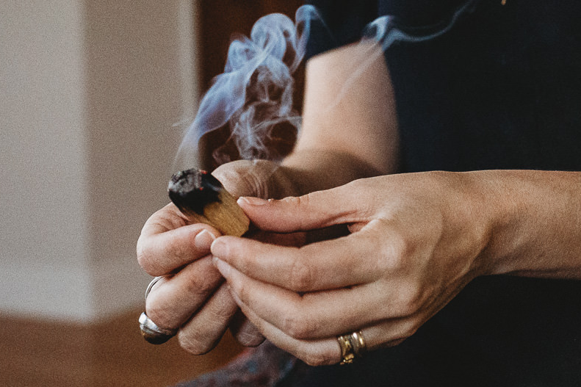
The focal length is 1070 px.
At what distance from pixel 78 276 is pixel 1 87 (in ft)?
2.06

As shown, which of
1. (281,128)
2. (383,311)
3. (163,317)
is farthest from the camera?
(281,128)

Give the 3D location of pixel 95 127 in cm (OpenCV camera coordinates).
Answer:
(-57, -20, 326)

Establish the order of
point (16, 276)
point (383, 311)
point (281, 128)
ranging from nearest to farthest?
point (383, 311) → point (281, 128) → point (16, 276)

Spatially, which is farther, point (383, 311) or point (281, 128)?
point (281, 128)

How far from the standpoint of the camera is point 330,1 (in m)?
1.01

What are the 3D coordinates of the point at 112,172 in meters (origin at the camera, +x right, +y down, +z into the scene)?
(-0.53, -0.06, 3.33)

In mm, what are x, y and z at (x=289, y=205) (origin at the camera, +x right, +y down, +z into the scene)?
(0, 7, 644)

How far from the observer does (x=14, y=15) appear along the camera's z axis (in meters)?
3.31

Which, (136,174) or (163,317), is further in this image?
(136,174)

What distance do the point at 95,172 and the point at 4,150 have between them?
32 centimetres

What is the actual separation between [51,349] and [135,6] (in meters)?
1.07

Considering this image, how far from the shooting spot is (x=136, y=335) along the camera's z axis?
3.09 metres

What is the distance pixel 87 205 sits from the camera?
3256mm

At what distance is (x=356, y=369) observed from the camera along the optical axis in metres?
0.89

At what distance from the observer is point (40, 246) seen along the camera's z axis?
336 centimetres

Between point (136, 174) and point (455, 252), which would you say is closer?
point (455, 252)

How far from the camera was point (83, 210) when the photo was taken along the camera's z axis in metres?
3.25

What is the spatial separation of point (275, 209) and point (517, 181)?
0.15 metres

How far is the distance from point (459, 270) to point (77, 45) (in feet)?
8.82

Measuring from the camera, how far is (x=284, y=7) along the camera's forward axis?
3675 millimetres

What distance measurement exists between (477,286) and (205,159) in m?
2.96

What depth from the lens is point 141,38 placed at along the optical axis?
338 centimetres
